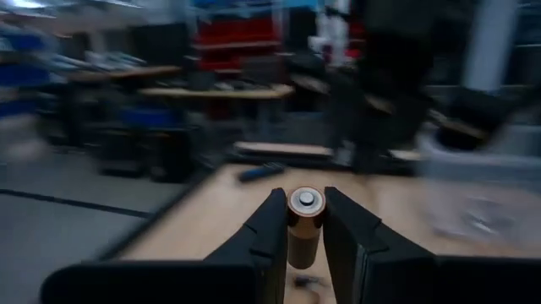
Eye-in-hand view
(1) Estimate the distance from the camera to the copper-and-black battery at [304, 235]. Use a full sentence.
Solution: Looking through the camera, the copper-and-black battery at [304, 235] is about 0.10 m away.
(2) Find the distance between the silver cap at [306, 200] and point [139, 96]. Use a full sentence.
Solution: distance from the silver cap at [306, 200] to point [139, 96] is roughly 3.81 m
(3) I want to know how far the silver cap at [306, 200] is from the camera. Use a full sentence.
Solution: The camera sees the silver cap at [306, 200] at a depth of 0.09 m.
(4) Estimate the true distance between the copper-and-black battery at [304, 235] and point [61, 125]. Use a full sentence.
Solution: Point [61, 125] lies at a distance from the copper-and-black battery at [304, 235] of about 4.28 m.
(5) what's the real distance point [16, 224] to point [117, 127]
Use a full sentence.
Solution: A string stretched from point [16, 224] to point [117, 127] would measure 1.09 m.
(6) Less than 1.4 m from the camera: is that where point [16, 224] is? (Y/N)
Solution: N
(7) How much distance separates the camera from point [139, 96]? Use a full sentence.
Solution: The distance from the camera to point [139, 96] is 3.43 m.
